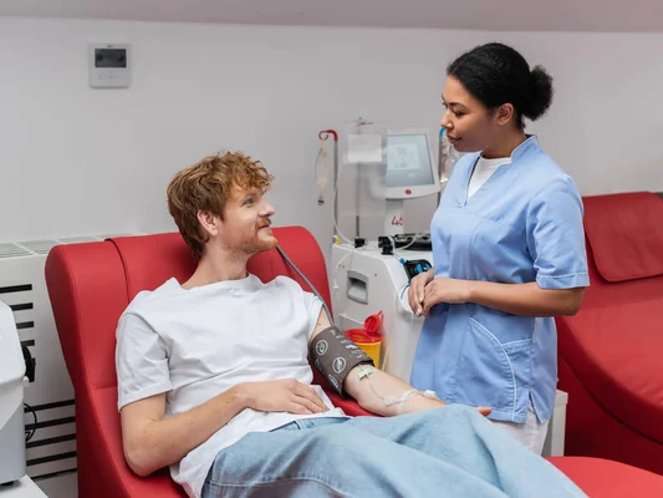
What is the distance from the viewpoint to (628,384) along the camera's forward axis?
2.64 metres

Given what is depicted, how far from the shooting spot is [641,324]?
2.89 metres

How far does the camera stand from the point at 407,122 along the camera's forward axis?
9.85 ft

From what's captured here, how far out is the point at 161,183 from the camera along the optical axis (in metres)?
2.59

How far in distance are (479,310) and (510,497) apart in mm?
535

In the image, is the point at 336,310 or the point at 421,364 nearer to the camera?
the point at 421,364

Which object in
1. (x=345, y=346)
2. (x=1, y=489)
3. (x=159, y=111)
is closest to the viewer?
(x=1, y=489)

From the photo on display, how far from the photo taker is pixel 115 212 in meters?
2.53

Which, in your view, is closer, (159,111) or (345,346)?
(345,346)

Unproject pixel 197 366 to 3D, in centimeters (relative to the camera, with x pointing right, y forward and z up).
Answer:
(-28, 187, -25)

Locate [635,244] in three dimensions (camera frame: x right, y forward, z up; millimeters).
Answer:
(1034, 3012, 15)

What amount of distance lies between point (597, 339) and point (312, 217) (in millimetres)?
979

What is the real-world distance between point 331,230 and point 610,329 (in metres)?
0.95

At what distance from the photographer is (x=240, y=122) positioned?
2.69 m

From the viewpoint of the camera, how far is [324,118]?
2.84 meters

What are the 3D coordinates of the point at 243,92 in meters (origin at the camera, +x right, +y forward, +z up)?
(-0.27, 2.67, 0.47)

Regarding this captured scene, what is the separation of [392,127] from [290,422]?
142cm

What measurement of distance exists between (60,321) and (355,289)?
878mm

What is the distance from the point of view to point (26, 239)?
2415mm

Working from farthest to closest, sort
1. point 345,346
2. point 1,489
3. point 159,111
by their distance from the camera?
1. point 159,111
2. point 345,346
3. point 1,489

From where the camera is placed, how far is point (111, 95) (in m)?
2.46

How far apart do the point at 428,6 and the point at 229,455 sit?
1.78m

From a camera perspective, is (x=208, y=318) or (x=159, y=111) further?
(x=159, y=111)
